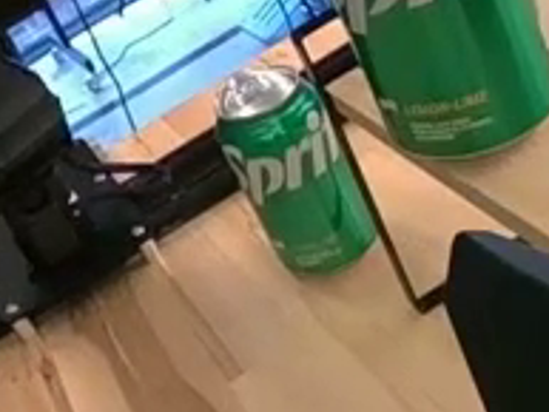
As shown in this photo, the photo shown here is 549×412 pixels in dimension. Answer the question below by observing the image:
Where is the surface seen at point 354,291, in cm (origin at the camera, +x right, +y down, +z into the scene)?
(4.3, 4.9, 57.2)

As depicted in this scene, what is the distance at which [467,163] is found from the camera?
0.37 metres

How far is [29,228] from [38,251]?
0.02m

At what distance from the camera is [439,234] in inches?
22.94

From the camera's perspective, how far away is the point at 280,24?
9.720 ft

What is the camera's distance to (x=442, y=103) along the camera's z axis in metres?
0.35

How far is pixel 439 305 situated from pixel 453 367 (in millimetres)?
46

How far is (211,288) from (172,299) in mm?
28

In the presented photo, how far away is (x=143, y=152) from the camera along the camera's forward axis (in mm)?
808

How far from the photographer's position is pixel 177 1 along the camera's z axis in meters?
3.50

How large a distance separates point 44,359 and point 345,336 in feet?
0.70

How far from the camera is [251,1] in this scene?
321.2cm

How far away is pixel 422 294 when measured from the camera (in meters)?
0.55

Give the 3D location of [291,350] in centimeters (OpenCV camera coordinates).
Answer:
(0.6, 8.1, 54.9)

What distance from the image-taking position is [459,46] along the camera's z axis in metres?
0.34

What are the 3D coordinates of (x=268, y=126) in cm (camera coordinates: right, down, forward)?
(-0.5, -4.5, 52.3)
